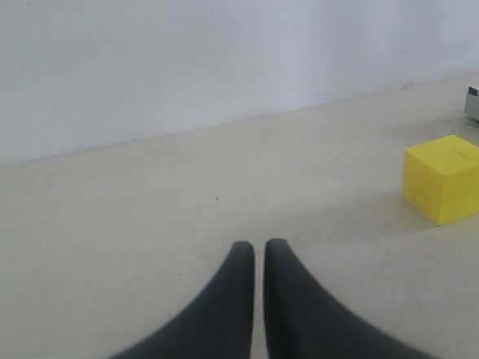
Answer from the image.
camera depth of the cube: 37.1 cm.
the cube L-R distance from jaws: Right by 17.4 cm.
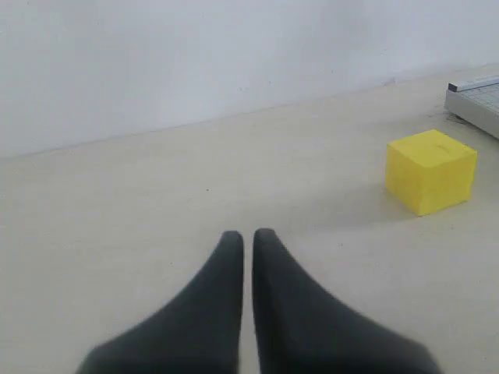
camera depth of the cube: 37.2 cm.
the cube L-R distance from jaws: Right by 17.4 cm.
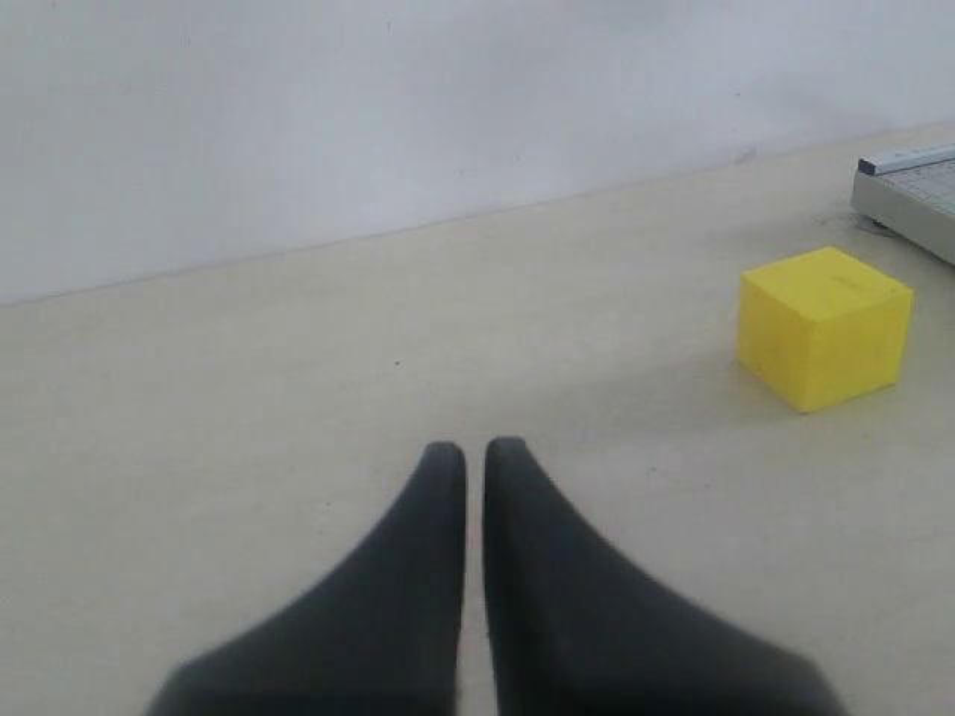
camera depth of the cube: 37.2 cm.
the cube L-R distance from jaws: Right by 17.4 cm.
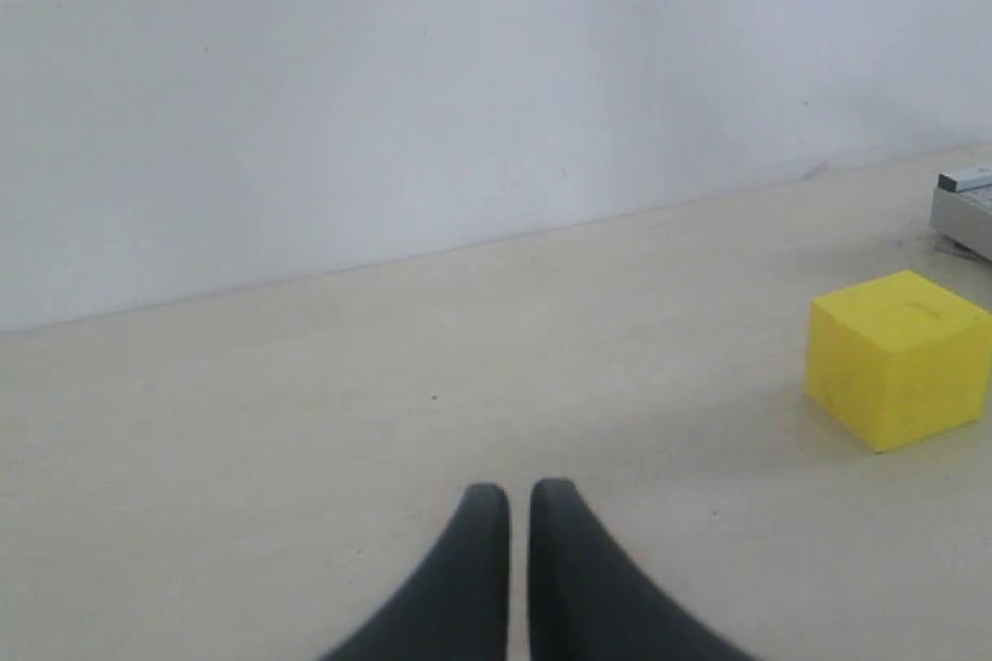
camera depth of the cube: 37.2 cm.
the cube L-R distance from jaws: Right by 17.4 cm.
